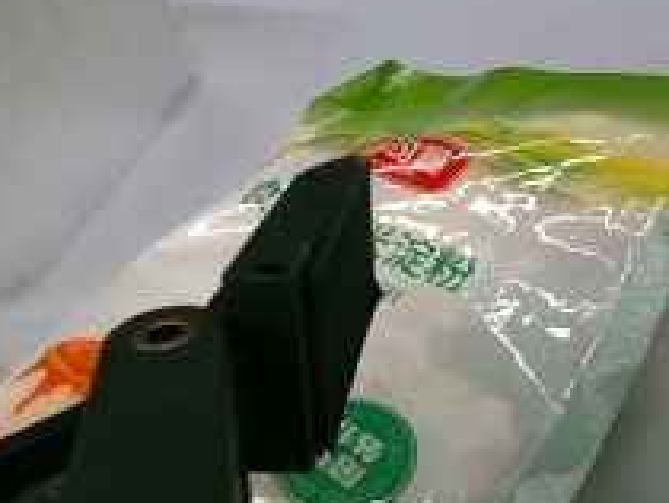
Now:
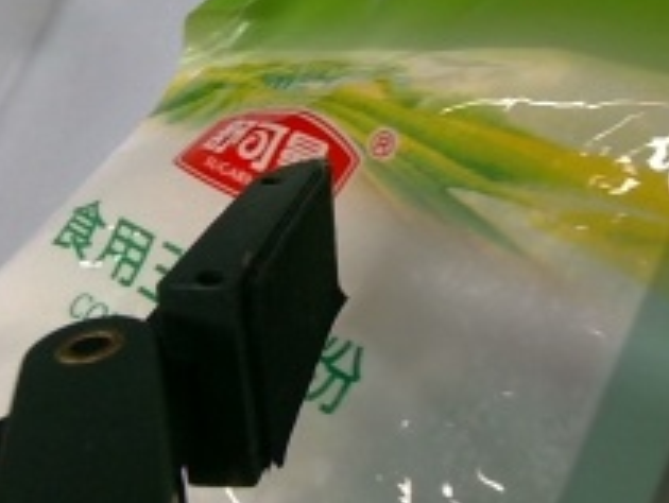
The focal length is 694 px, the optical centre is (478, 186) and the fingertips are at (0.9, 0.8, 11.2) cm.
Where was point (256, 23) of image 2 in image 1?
[354, 113]
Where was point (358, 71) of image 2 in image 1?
[462, 123]
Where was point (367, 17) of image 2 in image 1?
[450, 107]
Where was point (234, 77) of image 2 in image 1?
[353, 131]
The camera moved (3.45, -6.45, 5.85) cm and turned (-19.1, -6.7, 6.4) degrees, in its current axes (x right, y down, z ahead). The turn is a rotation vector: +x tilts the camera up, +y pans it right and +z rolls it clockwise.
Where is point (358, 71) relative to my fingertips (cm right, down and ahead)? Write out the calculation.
Same point in image 1: (462, 123)
Lens distortion: small
Without the rotation = (462, 123) rotated by (19.1, 6.7, -6.4) degrees = (525, -130)
Disparity in y = -130 - 71 = -201 px
Pixels from centre = -130 - 186 = -316 px
Depth = (focal length × move down - pixels from centre × move ahead) / disparity = (694 × (-6.45) - (-316) × 5.85) / (-201) = (-4476.3 - (-1848.6)) / (-201) = -2627.7 / (-201) = 13.1 cm
Right of the camera = (x - centre x) × depth / focal length = (358 - 478) × 13.1 / 694 = -2.3 cm
Down from the camera = (y - centre y) × depth / focal length = (71 - 186) × 13.1 / 694 = -2.2 cm
From the fingertips = (right, down, depth) - fingertips = (-2.3, -2.2, 13.1) - (0.9, 0.8, 11.2) = (-3.2, -3.0, 1.9) cm
If I closed now, would that point be between the fingertips? no
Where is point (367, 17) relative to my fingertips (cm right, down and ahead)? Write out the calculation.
Same point in image 1: (450, 107)
Lens distortion: small
Without the rotation = (450, 107) rotated by (19.1, 6.7, -6.4) degrees = (510, -147)
Disparity in y = -147 - 17 = -164 px
Pixels from centre = -147 - 186 = -333 px
Depth = (focal length × move down - pixels from centre × move ahead) / disparity = (694 × (-6.45) - (-333) × 5.85) / (-164) = (-4476.3 - (-1948.05)) / (-164) = -2528.25 / (-164) = 15.4 cm
Right of the camera = (x - centre x) × depth / focal length = (367 - 478) × 15.4 / 694 = -2.5 cm
Down from the camera = (y - centre y) × depth / focal length = (17 - 186) × 15.4 / 694 = -3.8 cm
From the fingertips = (right, down, depth) - fingertips = (-2.5, -3.8, 15.4) - (0.9, 0.8, 11.2) = (-3.4, -4.6, 4.2) cm
If I closed now, would that point be between the fingertips? no
